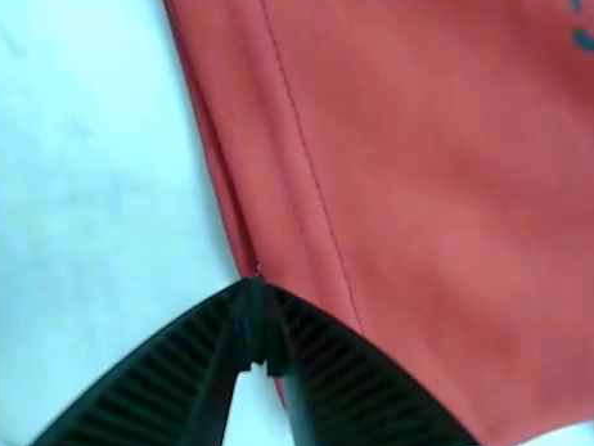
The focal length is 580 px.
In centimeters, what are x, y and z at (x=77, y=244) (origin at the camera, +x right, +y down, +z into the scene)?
(-5.5, 0.5, 14.7)

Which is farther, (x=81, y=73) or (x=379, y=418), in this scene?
(x=81, y=73)

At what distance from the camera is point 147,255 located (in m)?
0.146

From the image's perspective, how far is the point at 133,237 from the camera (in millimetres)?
145

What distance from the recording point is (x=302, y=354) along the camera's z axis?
0.106m

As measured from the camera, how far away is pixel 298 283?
0.143 meters

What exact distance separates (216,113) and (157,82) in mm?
16

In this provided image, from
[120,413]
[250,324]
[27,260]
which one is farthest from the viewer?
[27,260]

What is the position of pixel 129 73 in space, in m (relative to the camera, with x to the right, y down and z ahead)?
(-0.039, -0.035, 0.136)

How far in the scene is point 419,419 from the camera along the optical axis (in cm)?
9.0

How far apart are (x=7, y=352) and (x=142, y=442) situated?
8.7cm

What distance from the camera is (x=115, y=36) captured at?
0.134m

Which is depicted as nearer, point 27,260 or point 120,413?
point 120,413

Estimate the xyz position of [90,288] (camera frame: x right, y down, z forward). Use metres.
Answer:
(-0.053, 0.017, 0.149)

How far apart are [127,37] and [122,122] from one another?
0.020 m

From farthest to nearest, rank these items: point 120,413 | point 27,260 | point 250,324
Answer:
point 27,260, point 250,324, point 120,413

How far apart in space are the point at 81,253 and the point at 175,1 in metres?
0.066

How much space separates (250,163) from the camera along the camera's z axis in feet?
0.449

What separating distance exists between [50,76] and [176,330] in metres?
0.071

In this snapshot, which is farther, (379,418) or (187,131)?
(187,131)

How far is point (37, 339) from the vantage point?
0.153 m

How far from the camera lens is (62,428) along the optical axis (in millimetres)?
87

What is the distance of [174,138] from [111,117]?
16mm
